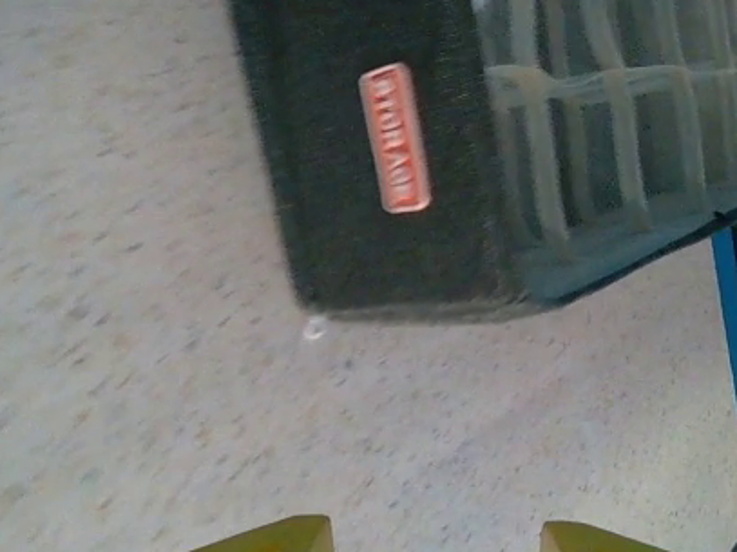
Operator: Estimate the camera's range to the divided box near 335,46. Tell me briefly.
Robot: Depth: 23.7cm.
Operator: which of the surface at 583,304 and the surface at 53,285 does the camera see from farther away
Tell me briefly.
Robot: the surface at 583,304
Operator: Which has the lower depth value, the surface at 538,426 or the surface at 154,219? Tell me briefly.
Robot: The surface at 154,219, I think.
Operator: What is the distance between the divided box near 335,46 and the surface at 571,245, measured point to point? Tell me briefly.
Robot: approx 11.4cm
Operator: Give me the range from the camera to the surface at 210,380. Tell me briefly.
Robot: 25.8cm or so.
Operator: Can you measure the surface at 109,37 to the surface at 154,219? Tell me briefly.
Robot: Estimated: 6.1cm.
